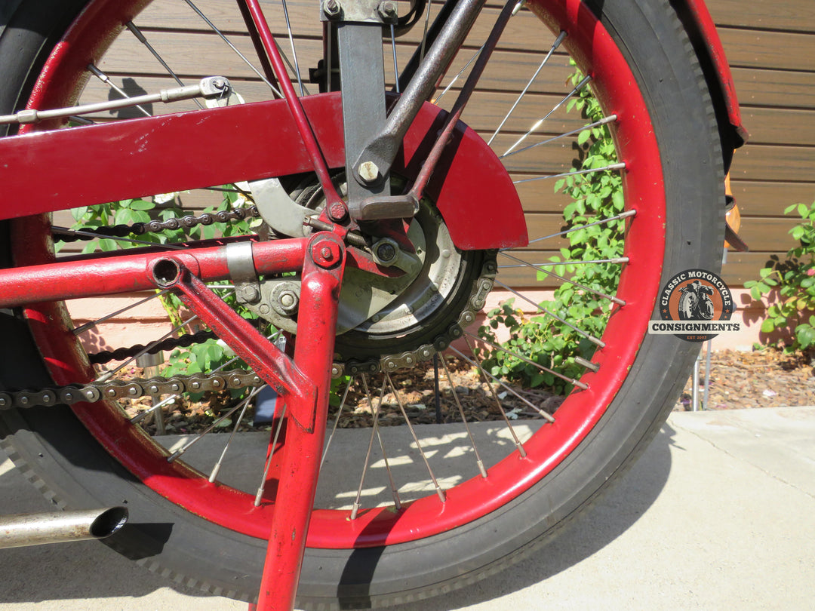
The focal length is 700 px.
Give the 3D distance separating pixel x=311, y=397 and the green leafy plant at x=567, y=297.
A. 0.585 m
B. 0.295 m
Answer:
A
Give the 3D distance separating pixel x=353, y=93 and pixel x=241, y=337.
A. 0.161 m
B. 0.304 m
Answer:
A
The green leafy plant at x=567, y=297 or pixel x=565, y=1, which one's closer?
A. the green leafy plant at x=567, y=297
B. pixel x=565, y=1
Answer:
B
